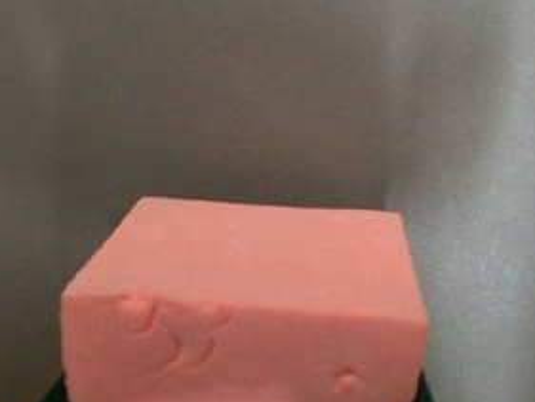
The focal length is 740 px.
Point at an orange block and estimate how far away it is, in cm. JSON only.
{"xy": [244, 341], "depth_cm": 12.2}
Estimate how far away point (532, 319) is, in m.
0.193
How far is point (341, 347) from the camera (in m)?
0.122
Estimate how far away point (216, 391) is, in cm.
12.4
